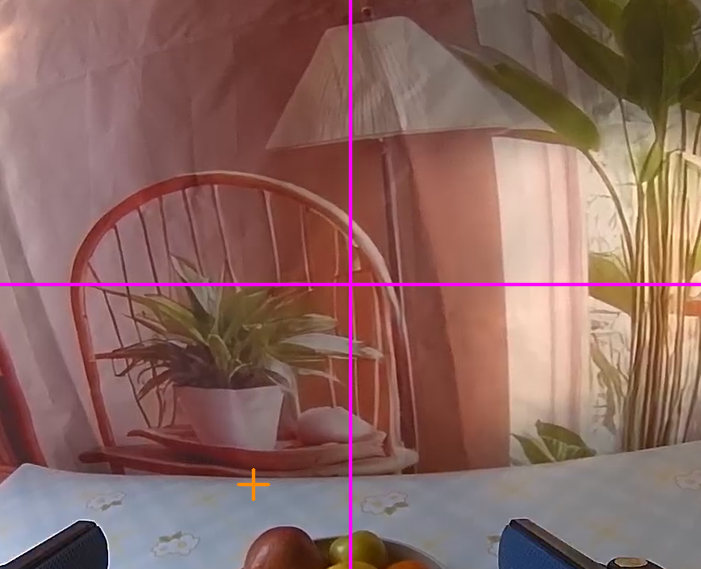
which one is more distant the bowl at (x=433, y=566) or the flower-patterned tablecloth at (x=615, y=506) the flower-patterned tablecloth
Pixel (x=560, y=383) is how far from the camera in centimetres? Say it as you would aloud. sixty-four centimetres
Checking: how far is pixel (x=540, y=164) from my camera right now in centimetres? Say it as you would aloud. fifty-eight centimetres
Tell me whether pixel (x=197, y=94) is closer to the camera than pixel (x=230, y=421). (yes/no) yes
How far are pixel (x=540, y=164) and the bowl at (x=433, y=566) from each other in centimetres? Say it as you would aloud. thirty-nine centimetres
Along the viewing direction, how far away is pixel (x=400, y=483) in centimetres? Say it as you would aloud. fifty-seven centimetres
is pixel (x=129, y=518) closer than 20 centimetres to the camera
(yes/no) no
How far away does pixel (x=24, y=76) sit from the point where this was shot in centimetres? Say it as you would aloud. sixty-one centimetres
